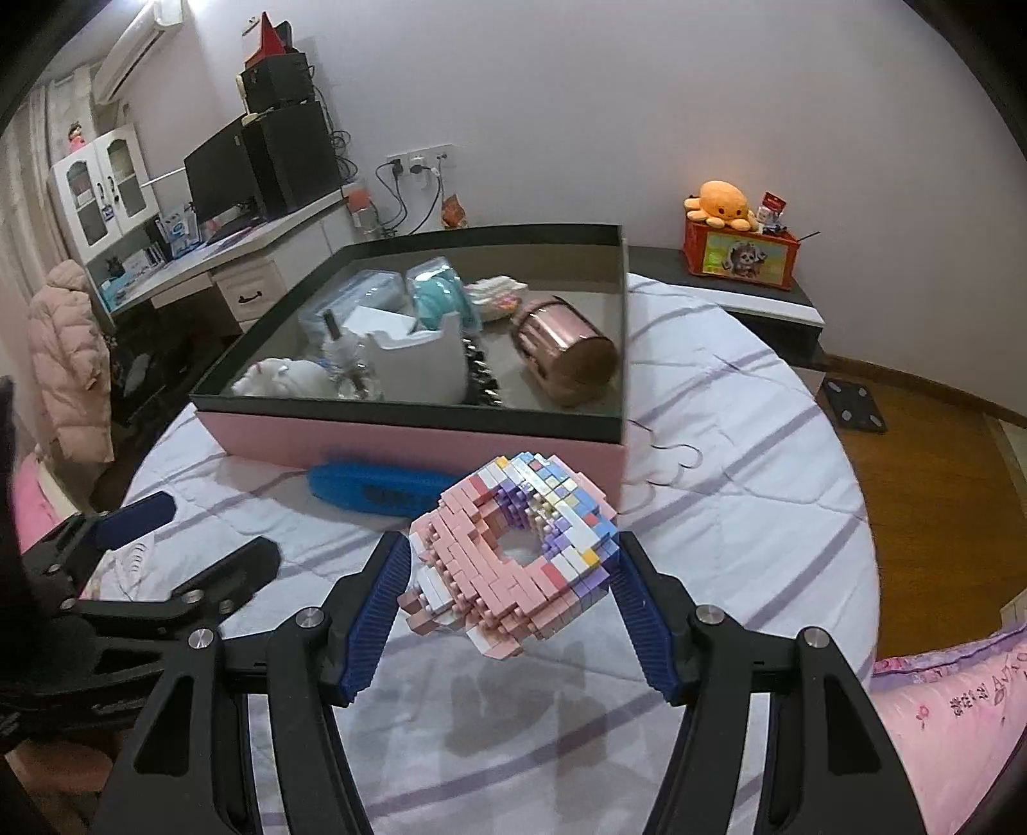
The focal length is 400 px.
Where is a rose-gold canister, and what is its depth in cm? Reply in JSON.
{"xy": [572, 360], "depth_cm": 20.2}
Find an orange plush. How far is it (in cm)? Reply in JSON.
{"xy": [718, 204], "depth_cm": 79.6}
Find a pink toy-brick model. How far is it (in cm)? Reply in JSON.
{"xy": [468, 587], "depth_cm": 9.5}
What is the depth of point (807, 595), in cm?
12.9
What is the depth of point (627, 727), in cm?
11.3
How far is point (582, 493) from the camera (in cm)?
10.6
